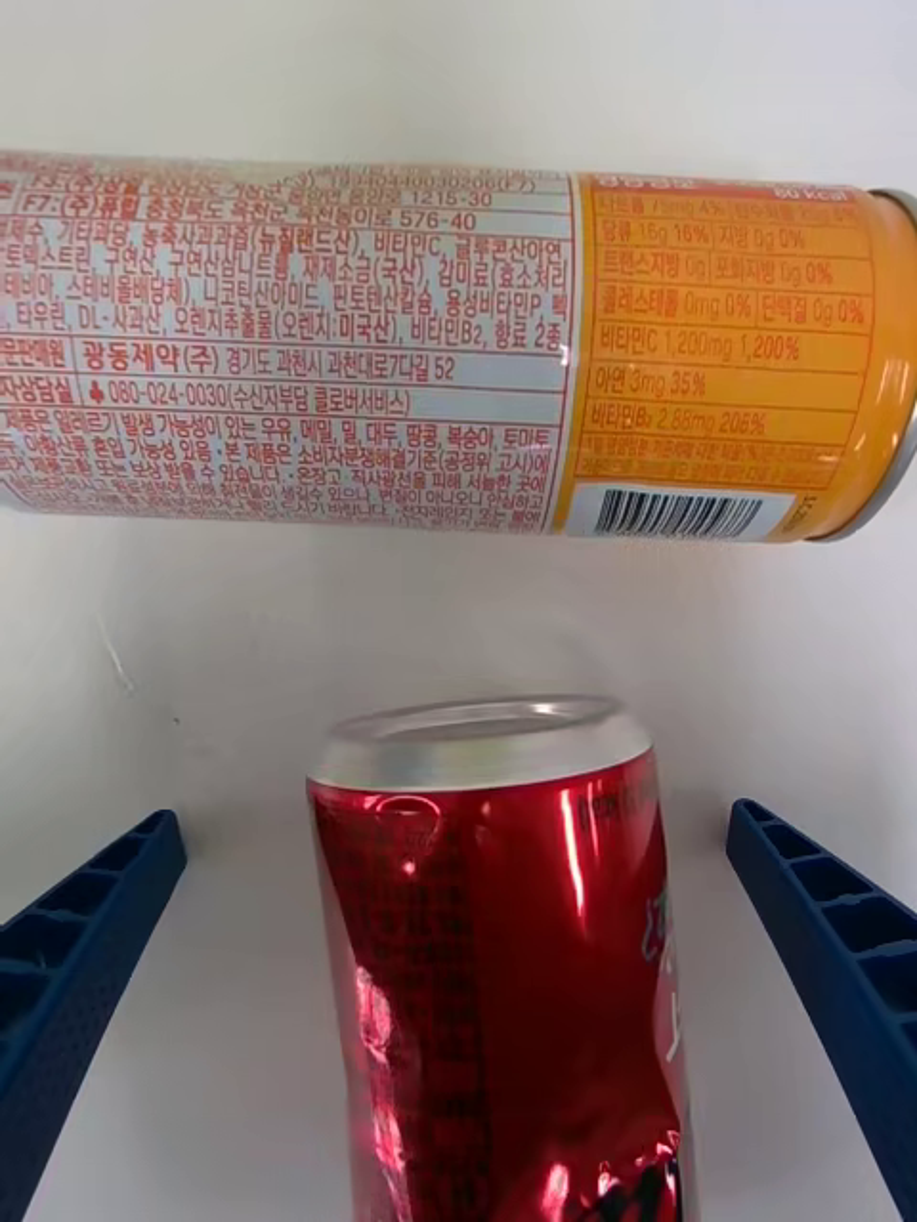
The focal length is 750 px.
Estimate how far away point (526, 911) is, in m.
0.092
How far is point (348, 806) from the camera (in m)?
0.096
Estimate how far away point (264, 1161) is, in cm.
14.1
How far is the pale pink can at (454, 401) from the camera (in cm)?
10.0
